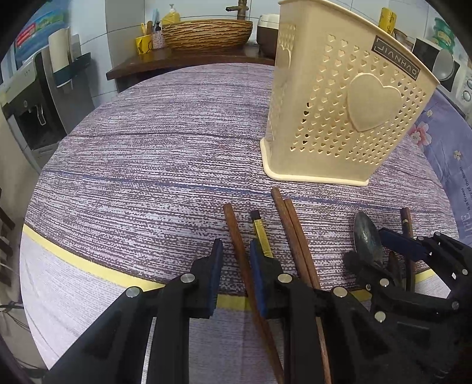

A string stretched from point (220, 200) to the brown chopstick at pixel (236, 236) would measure 36 mm.
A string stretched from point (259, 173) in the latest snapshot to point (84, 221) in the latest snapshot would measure 177 mm.
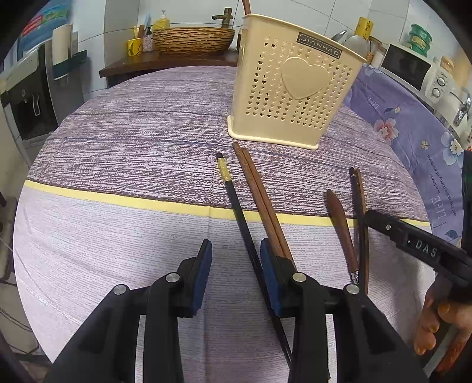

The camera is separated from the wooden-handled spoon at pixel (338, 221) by 161 mm.
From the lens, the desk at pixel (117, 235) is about 122 mm away.
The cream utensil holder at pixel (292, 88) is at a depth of 162 mm.
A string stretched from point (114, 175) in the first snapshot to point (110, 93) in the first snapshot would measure 761 mm.
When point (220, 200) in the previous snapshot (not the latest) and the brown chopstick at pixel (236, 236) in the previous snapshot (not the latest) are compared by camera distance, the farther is point (220, 200) in the previous snapshot (not the latest).
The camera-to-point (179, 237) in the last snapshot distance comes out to 133 mm.
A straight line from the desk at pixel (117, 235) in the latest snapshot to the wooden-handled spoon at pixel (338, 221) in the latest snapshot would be 204 mm long.
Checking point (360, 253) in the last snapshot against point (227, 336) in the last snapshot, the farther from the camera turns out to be point (360, 253) in the last snapshot.
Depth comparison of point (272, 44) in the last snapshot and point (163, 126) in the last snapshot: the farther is point (163, 126) in the last snapshot.
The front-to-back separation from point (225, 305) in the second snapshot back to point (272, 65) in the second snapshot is 33 mm.
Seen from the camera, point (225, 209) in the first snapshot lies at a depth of 144 mm.
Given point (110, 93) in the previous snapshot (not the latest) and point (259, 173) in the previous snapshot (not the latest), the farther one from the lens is point (110, 93) in the previous snapshot (not the latest).
